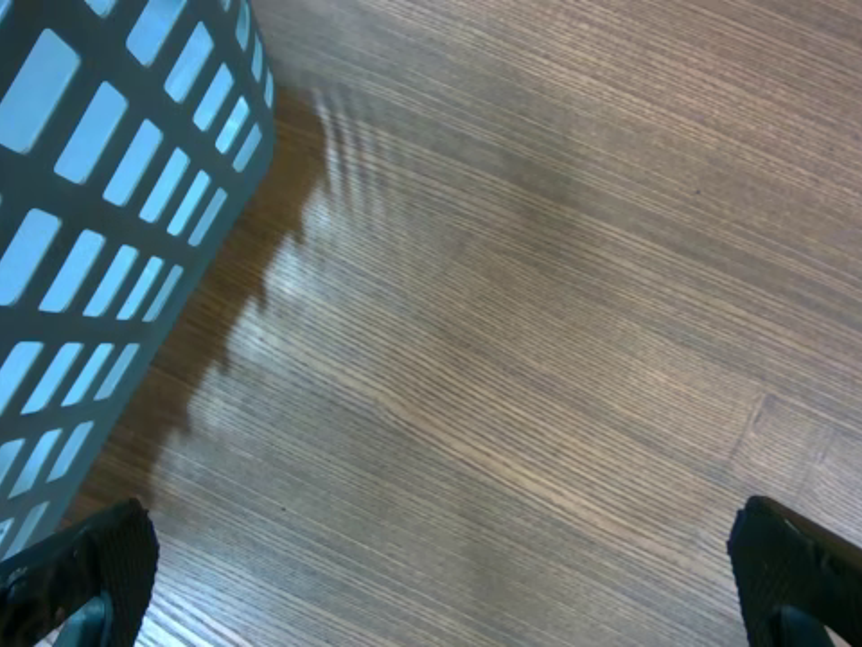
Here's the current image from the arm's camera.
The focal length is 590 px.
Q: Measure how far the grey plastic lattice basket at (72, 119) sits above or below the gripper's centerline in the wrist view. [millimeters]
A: 55 up
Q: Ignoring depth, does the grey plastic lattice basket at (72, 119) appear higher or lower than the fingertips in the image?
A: higher
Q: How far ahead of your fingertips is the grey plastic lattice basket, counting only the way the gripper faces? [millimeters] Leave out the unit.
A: 76
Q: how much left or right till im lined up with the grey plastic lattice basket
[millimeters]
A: 90 to the left
